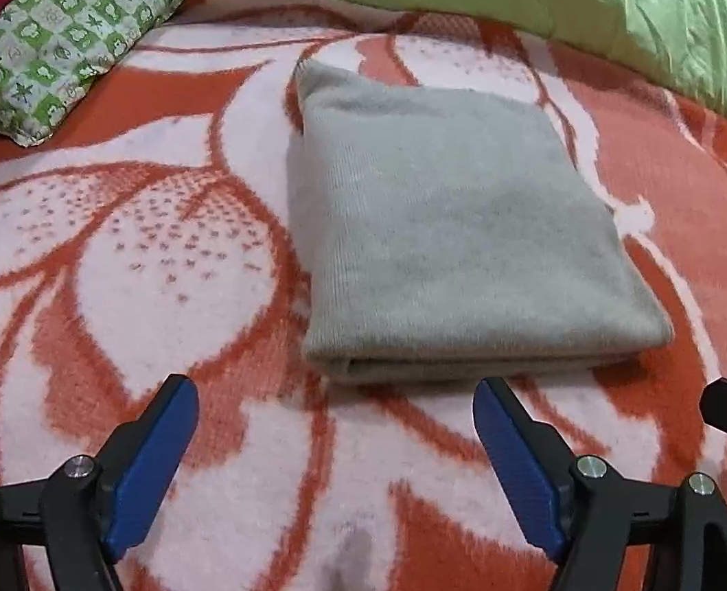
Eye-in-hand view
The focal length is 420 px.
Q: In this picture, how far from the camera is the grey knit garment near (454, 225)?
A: 10.2 inches.
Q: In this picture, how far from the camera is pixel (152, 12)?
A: 19.2 inches.
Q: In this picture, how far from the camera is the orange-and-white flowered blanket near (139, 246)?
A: 11.5 inches.
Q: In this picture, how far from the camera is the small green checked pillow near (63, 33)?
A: 14.6 inches.
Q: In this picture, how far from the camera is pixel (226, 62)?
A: 18.5 inches.
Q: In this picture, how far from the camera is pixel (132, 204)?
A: 12.7 inches.
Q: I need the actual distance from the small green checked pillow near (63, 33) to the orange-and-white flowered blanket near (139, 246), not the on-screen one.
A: 15.5 inches.
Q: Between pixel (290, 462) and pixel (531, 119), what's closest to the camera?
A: Pixel (290, 462).
